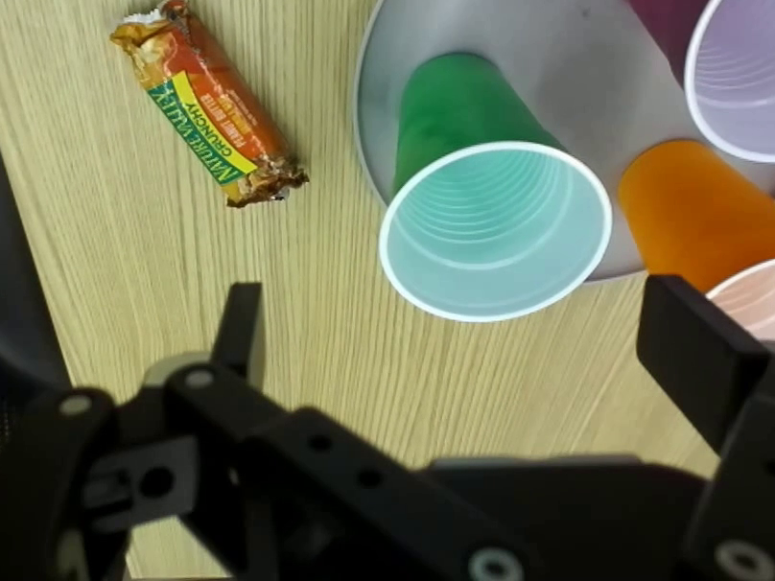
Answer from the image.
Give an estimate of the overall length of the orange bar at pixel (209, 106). 0.115 metres
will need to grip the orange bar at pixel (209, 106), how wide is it 0.042 metres
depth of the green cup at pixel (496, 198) 0.340 metres
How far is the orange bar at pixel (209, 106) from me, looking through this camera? 0.347 metres
